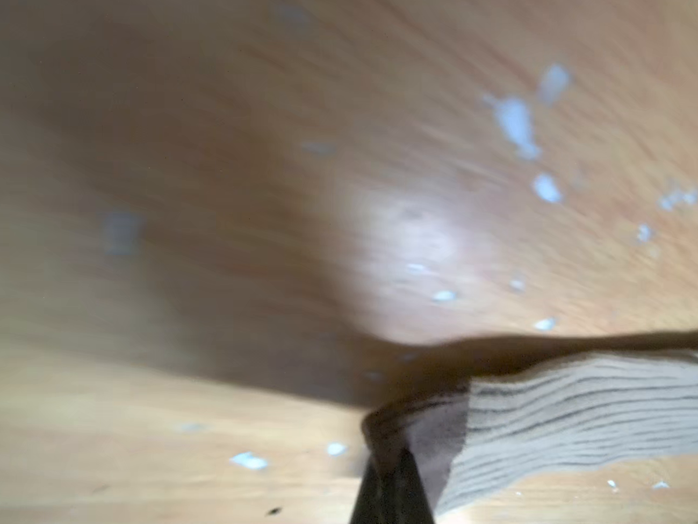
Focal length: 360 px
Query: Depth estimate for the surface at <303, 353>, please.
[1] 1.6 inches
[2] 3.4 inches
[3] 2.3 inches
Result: [2] 3.4 inches
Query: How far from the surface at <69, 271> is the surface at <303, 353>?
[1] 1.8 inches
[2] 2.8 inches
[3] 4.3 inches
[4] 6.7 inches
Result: [1] 1.8 inches
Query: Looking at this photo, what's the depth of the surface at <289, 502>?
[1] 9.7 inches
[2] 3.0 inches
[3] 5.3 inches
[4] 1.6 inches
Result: [3] 5.3 inches
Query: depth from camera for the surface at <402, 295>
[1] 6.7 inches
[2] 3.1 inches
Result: [2] 3.1 inches
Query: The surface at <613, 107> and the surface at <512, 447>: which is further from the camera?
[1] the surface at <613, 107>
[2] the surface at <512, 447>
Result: [2] the surface at <512, 447>
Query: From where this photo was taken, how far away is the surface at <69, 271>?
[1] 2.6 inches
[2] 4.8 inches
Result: [1] 2.6 inches
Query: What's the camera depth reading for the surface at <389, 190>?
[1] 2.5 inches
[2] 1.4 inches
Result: [1] 2.5 inches
